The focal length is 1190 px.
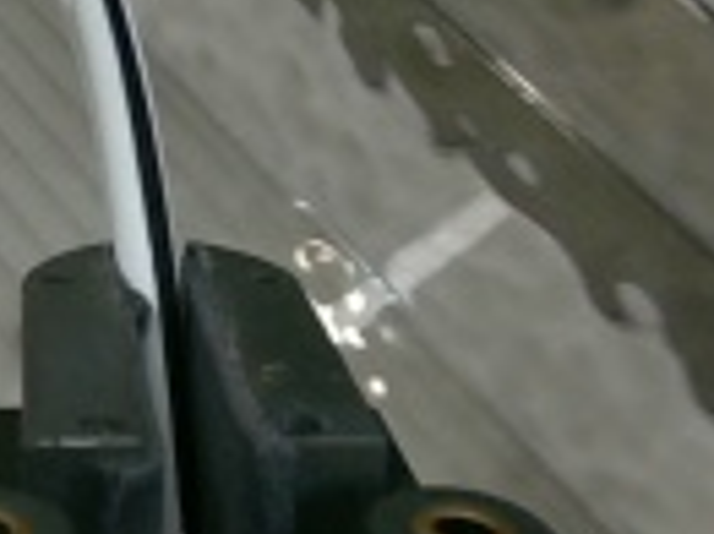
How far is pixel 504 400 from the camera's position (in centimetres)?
26.9

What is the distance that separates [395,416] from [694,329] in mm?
68

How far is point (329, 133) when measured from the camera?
26.4cm

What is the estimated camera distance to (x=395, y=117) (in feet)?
0.807

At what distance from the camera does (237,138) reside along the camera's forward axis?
11.41 inches

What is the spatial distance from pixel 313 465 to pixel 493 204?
16.7 cm

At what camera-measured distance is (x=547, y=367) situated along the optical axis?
253 mm

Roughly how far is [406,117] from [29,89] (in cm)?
9.6

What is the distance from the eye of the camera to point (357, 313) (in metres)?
0.274

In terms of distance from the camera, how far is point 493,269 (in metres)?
0.250

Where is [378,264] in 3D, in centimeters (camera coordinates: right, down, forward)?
(0.4, -0.1, 27.6)

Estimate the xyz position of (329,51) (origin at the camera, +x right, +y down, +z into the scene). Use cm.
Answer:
(-0.6, -4.4, 25.0)

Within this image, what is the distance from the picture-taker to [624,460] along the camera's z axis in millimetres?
252

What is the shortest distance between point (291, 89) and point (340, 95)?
15 millimetres

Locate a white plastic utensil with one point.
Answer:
[100,68]
